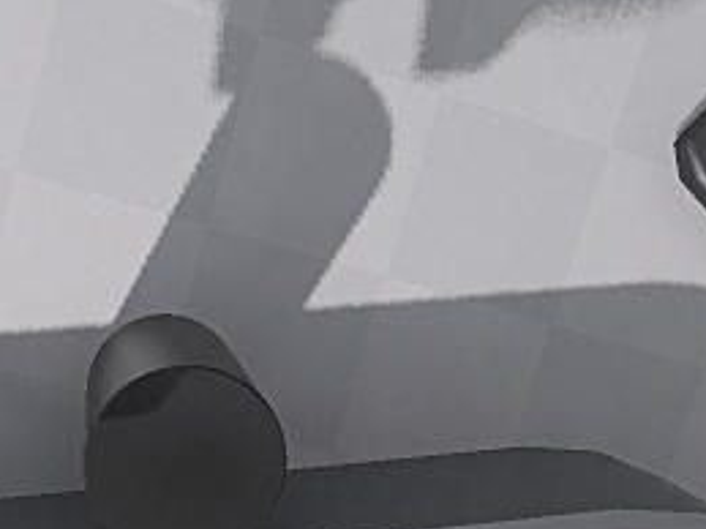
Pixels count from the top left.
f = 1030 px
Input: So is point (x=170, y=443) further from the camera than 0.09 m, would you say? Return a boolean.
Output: True
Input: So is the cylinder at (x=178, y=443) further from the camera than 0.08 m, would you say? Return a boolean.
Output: True
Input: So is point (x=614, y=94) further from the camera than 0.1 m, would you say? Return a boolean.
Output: True
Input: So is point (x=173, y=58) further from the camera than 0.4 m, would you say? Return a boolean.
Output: False
